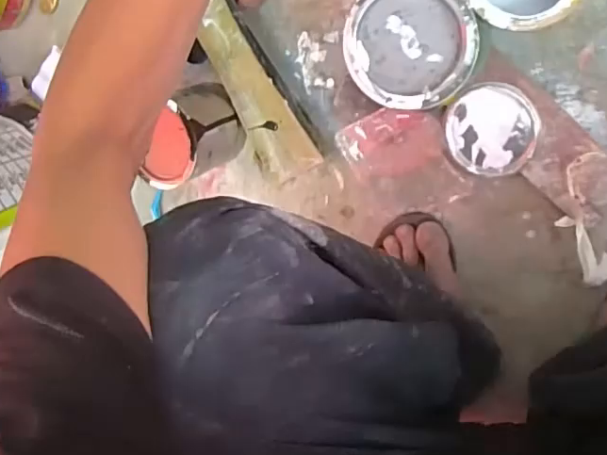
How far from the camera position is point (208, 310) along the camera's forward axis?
0.235m

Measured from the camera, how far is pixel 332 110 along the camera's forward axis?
631 mm

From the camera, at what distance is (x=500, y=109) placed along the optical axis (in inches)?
21.56

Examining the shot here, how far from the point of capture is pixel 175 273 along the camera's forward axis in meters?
0.250

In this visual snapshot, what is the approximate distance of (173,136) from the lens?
0.597 m

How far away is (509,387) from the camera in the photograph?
69.3 centimetres

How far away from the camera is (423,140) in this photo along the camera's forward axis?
1.945 ft
